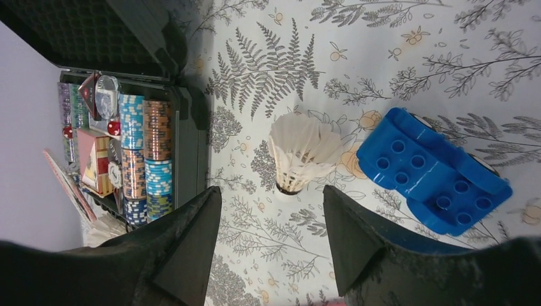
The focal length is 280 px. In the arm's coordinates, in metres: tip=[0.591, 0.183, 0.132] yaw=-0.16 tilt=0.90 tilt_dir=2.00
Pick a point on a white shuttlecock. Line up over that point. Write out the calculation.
White shuttlecock: at (305, 146)
Where the gripper would land: (353, 157)
Offset right in the image ≈ -0.023 m
Offset up in the image ≈ 0.015 m
Image right, in the arm's axes = (cos(yaw), sin(yaw)) = (cos(-0.16), sin(-0.16)) = (0.987, -0.159)
Image up, in the arm's axes = (-sin(yaw), cos(yaw)) = (0.159, 0.987)
Move = offset right * image right + offset up * image up = -0.023 * (0.987, -0.159) + 0.015 * (0.159, 0.987) = (-0.020, 0.018) m
New position = tip + move = (0.591, 0.183) + (-0.020, 0.018) = (0.571, 0.201) m
Distance to move = sqrt((-0.020)^2 + 0.018^2) = 0.027 m
Lined up to begin with (within 0.02 m)? 0.027 >= 0.02, so no
